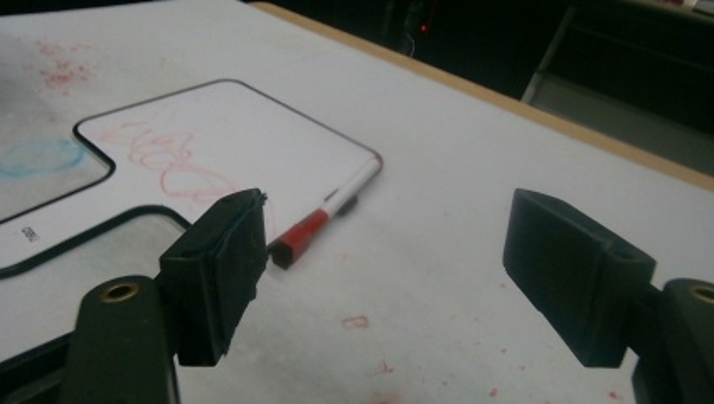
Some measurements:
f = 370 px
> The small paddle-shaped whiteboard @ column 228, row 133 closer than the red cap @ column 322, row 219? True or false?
false
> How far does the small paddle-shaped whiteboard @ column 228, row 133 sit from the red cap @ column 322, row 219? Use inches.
5.0 in
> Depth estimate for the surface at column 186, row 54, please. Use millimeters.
419 mm
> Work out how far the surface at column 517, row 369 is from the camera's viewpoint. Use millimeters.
192 mm
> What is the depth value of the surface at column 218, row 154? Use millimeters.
283 mm
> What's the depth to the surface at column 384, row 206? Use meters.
0.274 m
